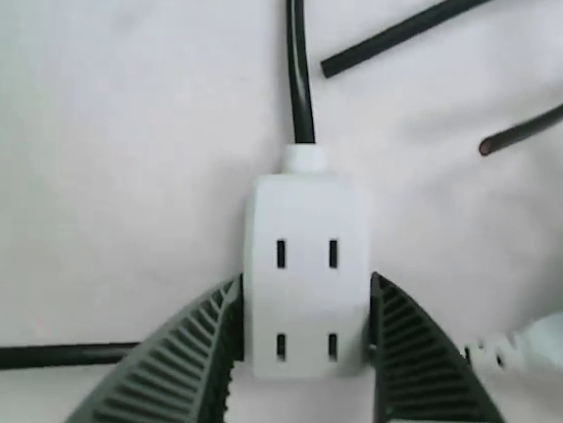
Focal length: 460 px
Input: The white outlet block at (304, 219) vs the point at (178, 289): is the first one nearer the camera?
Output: yes
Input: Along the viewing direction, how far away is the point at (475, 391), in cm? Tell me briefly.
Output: From the lens, the point at (475, 391) is about 7.9 centimetres away.
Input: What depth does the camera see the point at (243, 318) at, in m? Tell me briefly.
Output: The point at (243, 318) sits 0.113 metres from the camera.
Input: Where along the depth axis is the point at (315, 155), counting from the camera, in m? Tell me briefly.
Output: Along the camera's viewing axis, the point at (315, 155) is 0.115 metres out.
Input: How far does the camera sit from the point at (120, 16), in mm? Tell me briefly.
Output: The range from the camera to the point at (120, 16) is 118 millimetres.
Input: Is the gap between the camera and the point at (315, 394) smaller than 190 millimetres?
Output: yes
